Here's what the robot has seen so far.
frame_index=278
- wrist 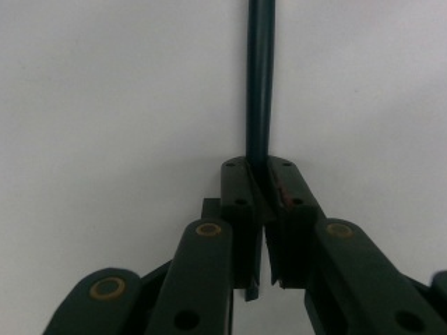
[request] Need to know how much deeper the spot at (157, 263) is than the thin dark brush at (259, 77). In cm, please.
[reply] The depth offset of the spot at (157, 263) relative to the thin dark brush at (259, 77) is 2.4 cm.
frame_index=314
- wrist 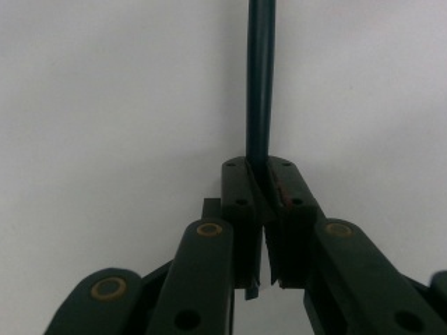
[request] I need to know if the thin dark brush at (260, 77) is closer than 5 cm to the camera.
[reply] no
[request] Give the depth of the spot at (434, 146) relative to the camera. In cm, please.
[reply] The spot at (434, 146) is at a depth of 11.1 cm.
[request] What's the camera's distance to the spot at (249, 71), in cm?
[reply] The z-distance from the camera to the spot at (249, 71) is 8.0 cm.
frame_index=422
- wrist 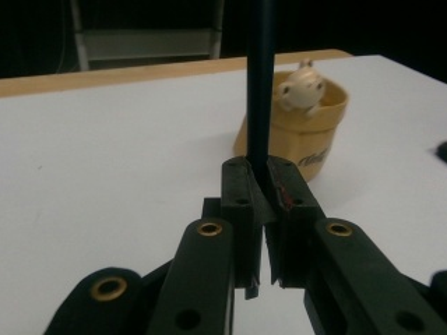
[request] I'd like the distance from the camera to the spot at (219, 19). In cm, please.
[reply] Seen from the camera, the spot at (219, 19) lies at a depth of 169.6 cm.
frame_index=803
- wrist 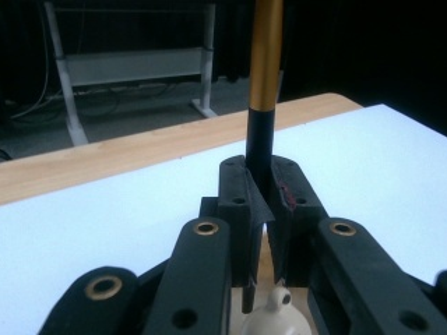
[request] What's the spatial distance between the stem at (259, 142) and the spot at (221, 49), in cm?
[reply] The direct distance between the stem at (259, 142) and the spot at (221, 49) works out to 210.2 cm.
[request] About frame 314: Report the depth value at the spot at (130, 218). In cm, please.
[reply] The depth of the spot at (130, 218) is 12.1 cm.
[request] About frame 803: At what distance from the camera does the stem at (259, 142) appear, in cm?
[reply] The camera sees the stem at (259, 142) at a depth of 9.0 cm.
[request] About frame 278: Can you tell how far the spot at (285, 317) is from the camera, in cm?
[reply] The distance from the camera to the spot at (285, 317) is 12.1 cm.
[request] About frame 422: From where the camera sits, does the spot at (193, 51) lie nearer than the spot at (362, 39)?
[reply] no
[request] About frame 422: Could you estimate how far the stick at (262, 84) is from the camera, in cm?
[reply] The stick at (262, 84) is at a depth of 8.2 cm.
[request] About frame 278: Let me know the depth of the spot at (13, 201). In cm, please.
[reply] The distance from the camera to the spot at (13, 201) is 10.8 cm.
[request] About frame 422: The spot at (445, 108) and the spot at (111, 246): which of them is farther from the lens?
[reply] Of the spot at (445, 108) and the spot at (111, 246), the more distant from the viewpoint is the spot at (445, 108).
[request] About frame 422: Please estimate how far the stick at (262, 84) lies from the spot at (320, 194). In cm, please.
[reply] The segment joining the stick at (262, 84) and the spot at (320, 194) has a length of 19.7 cm.
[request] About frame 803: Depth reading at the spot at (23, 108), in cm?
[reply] The spot at (23, 108) is at a depth of 159.6 cm.
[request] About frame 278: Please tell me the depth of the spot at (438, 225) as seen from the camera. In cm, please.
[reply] Along the camera's viewing axis, the spot at (438, 225) is 10.9 cm out.
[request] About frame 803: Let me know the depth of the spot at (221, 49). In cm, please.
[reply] The distance from the camera to the spot at (221, 49) is 204.0 cm.
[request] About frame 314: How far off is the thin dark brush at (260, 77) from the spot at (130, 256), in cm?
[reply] The actual distance between the spot at (130, 256) and the thin dark brush at (260, 77) is close to 8.9 cm.
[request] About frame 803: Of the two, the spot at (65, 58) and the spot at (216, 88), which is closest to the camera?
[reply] Between the spot at (65, 58) and the spot at (216, 88), the one closer to the camera is the spot at (65, 58).
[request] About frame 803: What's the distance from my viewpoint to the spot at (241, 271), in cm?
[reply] The spot at (241, 271) appears at a camera distance of 7.7 cm.
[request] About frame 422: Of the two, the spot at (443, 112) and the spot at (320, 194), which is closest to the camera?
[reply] Comparing the spot at (443, 112) with the spot at (320, 194), the nearer to the camera is the spot at (320, 194).
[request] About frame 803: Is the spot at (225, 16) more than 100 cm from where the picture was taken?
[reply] yes
